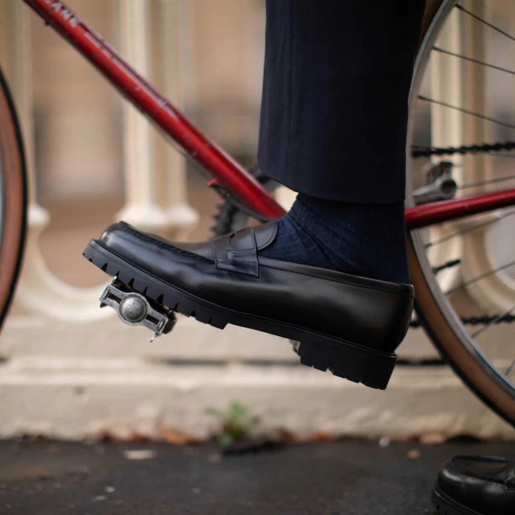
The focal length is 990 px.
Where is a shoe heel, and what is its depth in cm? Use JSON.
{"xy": [347, 360], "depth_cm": 85.7}
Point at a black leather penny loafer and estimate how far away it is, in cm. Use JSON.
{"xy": [266, 296], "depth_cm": 86.3}
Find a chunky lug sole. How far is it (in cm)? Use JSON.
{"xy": [220, 317], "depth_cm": 86.5}
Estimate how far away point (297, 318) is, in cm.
86.8
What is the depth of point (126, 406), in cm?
129.4
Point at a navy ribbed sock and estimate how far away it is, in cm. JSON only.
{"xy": [344, 238], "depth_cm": 86.8}
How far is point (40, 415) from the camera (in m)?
1.29
